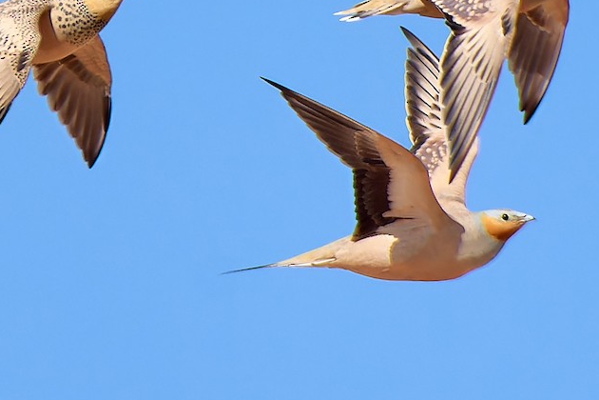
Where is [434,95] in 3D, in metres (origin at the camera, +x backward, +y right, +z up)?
(-19.00, 1.27, 0.98)

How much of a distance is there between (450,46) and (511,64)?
10.3 feet

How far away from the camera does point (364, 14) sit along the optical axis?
59.4ft

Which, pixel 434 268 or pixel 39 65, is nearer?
pixel 434 268

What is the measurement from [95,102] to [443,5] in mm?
4638

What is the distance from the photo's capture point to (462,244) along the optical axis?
54.7 ft

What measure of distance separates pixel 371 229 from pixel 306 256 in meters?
0.58

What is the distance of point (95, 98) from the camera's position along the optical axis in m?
20.2

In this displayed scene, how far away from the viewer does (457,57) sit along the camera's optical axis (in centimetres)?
1636

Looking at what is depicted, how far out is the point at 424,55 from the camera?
63.1 feet

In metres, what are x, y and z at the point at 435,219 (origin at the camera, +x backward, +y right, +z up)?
(-16.47, 1.12, -0.16)

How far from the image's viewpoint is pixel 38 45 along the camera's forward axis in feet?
58.5

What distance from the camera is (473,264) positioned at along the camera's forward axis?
55.1 ft

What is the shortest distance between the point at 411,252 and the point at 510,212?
106 cm

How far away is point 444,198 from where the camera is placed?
17474 mm

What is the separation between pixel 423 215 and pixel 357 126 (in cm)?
110

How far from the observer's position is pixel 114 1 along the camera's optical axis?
18731mm

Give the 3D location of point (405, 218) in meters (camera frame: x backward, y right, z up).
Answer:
(-16.46, 0.87, -0.15)

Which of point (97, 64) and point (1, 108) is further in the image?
point (97, 64)

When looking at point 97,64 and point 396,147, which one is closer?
point 396,147

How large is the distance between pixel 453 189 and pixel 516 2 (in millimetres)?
1756
